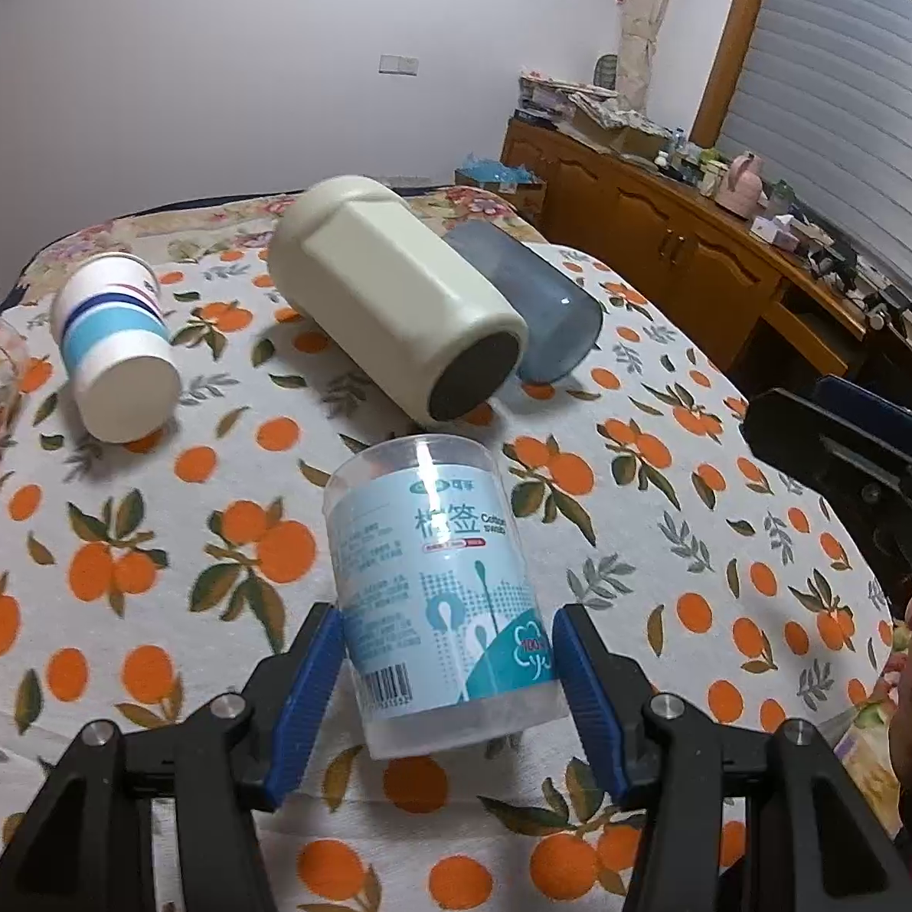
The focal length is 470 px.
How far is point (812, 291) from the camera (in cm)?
88.1
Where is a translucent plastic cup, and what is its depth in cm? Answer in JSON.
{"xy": [445, 632], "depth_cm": 10.2}
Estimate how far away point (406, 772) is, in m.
0.134
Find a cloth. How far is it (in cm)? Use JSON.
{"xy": [79, 605], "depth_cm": 13.7}
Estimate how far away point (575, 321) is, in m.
0.235
